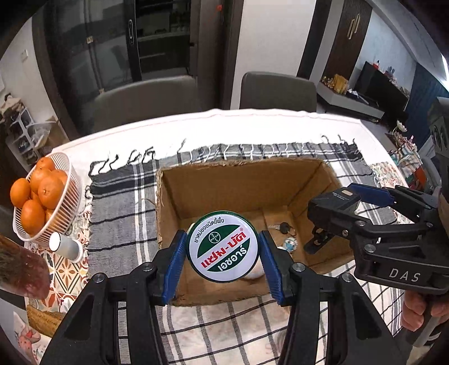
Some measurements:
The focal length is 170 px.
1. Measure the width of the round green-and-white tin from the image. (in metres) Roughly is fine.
Around 0.04 metres
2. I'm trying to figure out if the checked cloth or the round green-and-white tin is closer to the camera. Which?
The round green-and-white tin
